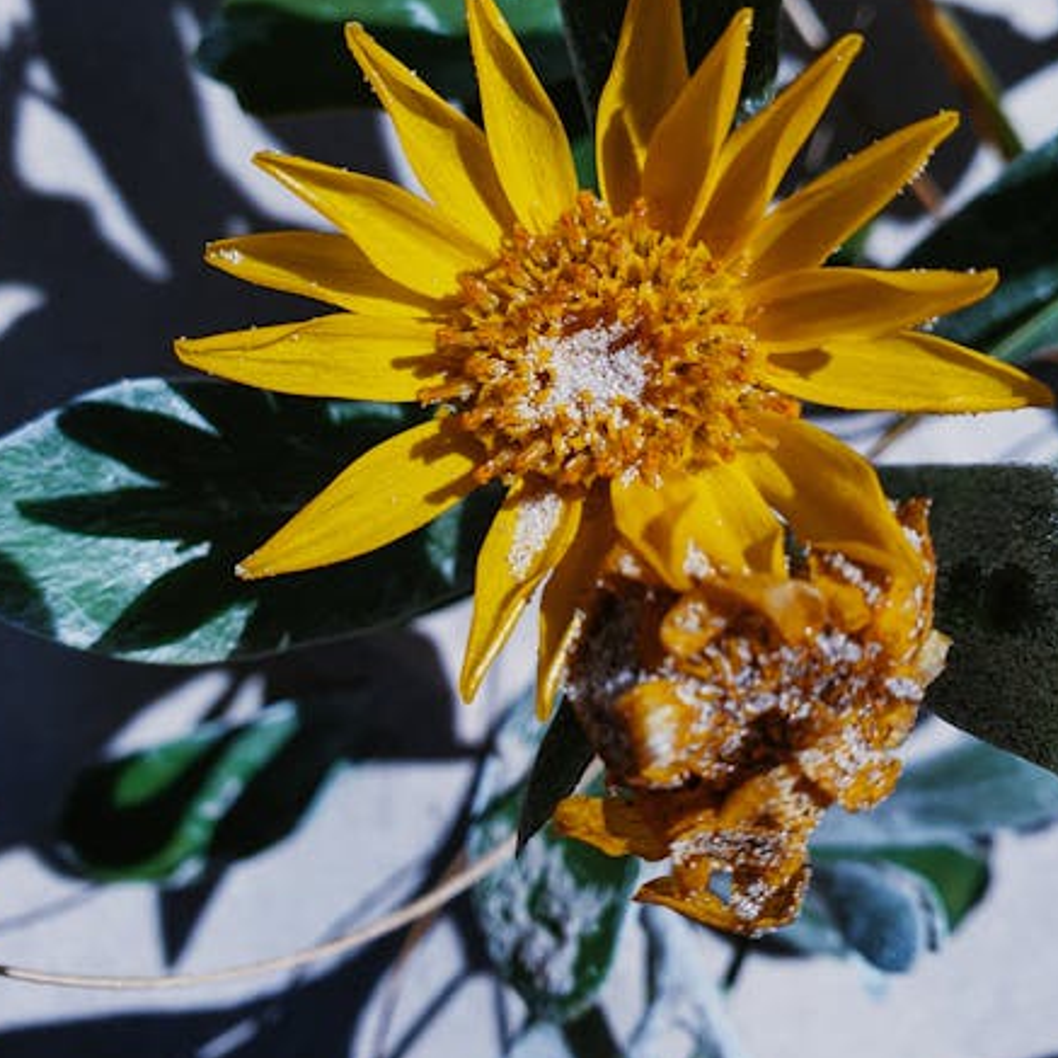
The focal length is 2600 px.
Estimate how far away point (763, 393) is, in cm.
18.3
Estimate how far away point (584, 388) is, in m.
0.18
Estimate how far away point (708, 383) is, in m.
0.18
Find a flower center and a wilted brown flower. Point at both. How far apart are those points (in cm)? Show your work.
Flower center: at (601, 352), depth ~ 18.6 cm
Wilted brown flower: at (749, 715), depth ~ 16.2 cm
Difference across the image ~ 2.5 cm
Depth difference = 18.6 - 16.2 = 2.4 cm
Straight-line distance = sqrt(difference across the image**2 + depth difference**2) = sqrt(2.5**2 + 2.4**2) = 3.5 cm
